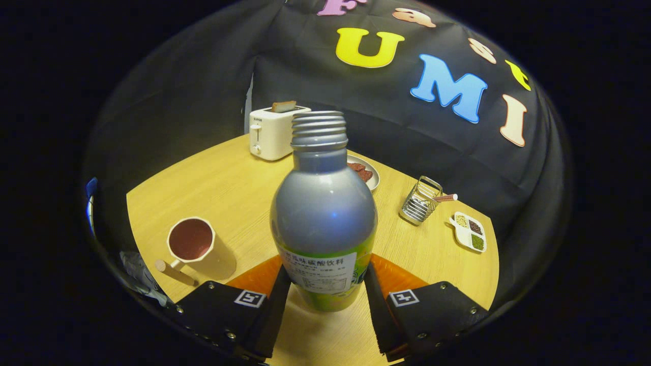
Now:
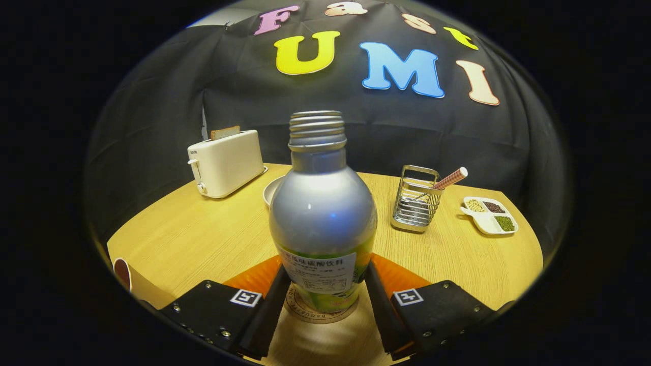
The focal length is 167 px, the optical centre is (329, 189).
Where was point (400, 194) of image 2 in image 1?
[411, 194]
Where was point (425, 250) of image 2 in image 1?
[415, 238]
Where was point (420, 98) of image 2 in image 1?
[456, 118]
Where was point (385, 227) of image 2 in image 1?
[394, 214]
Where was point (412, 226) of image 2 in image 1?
[412, 219]
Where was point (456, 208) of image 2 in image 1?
[447, 217]
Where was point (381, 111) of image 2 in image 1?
[419, 120]
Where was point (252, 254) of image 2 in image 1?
hidden
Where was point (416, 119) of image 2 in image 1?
[445, 134]
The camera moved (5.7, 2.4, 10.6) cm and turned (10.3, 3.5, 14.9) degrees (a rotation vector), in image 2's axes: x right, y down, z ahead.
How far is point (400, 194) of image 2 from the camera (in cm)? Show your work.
Match in image 1: (411, 194)
Lens distortion: too large to triangulate
Depth ≈ 25.9 cm
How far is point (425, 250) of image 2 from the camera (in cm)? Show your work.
Match in image 1: (415, 238)
Lens distortion: too large to triangulate
Depth ≈ 20.3 cm
